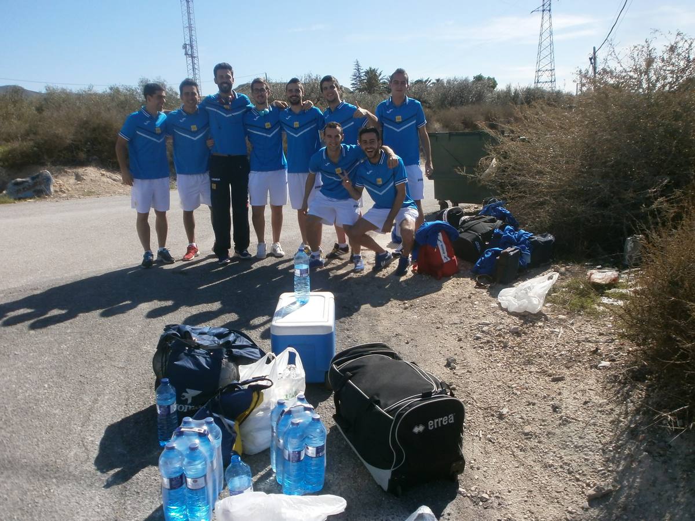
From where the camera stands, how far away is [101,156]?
18.0 meters

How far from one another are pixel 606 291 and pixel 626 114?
280 cm

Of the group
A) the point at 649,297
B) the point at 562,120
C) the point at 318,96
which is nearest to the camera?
the point at 649,297

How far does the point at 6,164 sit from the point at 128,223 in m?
9.03

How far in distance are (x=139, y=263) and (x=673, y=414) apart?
6.57m

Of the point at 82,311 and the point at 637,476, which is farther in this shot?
the point at 82,311

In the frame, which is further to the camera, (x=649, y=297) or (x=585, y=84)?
(x=585, y=84)

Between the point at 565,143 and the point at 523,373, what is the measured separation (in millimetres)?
4306

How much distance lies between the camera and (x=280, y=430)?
3.21 m

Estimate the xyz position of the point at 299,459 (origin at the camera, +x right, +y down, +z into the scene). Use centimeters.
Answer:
(-27, 113, 307)

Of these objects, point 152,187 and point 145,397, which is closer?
point 145,397

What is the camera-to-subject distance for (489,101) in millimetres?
33594

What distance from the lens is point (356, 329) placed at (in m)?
5.38

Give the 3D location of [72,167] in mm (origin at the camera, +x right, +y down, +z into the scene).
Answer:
(-8684, -2949, 17109)

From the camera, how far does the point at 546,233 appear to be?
693 centimetres

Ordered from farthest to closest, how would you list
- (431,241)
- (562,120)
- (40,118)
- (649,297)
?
(40,118) → (562,120) → (431,241) → (649,297)

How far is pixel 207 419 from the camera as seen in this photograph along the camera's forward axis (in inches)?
126

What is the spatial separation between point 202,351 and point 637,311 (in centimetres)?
297

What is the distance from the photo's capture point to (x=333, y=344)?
425 cm

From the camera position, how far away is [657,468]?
2980 mm

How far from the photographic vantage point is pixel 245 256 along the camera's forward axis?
763 cm

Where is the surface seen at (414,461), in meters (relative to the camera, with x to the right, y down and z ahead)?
(0.38, 1.14, 3.09)

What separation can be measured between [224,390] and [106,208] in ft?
33.9
